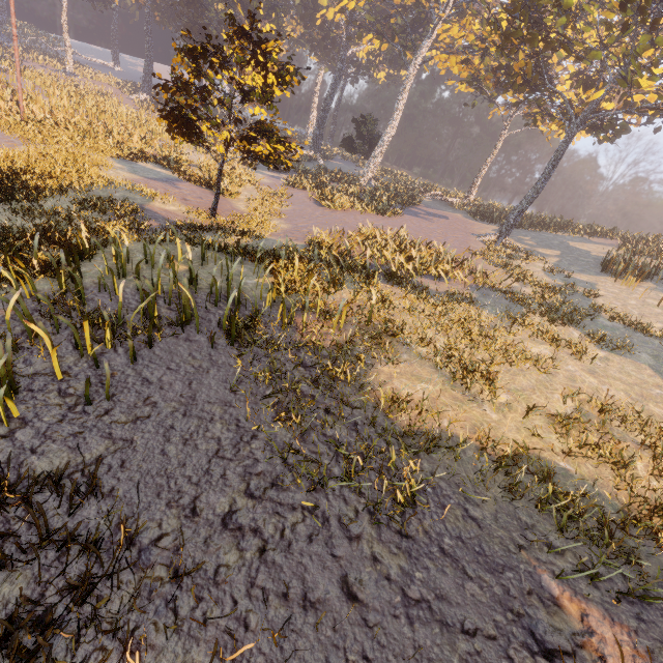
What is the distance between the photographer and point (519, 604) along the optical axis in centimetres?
364

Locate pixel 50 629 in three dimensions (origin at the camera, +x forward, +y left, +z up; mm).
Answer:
(2564, 2176, -2304)

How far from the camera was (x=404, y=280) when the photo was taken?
478 inches

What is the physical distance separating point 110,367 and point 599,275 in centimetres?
2200

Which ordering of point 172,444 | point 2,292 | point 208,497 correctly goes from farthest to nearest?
1. point 2,292
2. point 172,444
3. point 208,497

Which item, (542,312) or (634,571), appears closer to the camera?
(634,571)

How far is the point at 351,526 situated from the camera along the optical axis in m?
4.07

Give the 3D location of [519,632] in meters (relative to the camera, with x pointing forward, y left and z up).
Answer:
(3.42, -1.94, -3.10)

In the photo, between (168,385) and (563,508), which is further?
(168,385)

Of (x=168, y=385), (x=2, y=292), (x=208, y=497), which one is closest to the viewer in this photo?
(x=208, y=497)

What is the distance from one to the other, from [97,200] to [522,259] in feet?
66.1

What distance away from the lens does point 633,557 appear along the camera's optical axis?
4129 mm

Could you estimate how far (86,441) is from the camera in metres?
4.37

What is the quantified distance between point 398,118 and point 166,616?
40255 mm

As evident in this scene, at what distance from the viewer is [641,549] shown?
4461 mm

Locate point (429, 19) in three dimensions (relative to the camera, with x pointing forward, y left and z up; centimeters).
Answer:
(3688, -1089, 3474)

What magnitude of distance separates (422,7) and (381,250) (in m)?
37.5

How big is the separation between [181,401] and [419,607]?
13.7 ft

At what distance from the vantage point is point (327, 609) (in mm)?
3307

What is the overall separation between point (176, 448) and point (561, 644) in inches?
193

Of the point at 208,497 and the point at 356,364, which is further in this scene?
the point at 356,364

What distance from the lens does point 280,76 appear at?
12297mm

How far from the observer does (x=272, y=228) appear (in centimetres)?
1633
